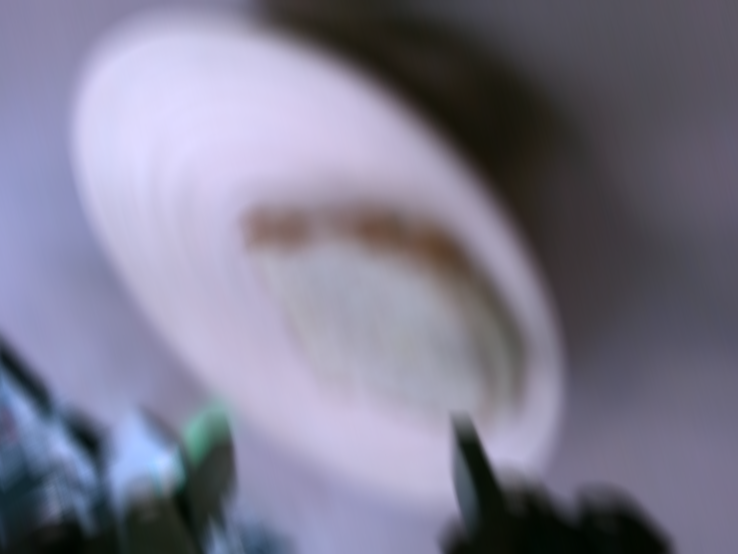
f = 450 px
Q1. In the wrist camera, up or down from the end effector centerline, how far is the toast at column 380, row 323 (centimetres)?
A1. up: 3 centimeters

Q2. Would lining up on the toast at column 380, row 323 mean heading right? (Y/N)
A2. Y

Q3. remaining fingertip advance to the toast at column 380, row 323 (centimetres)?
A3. ~5 centimeters

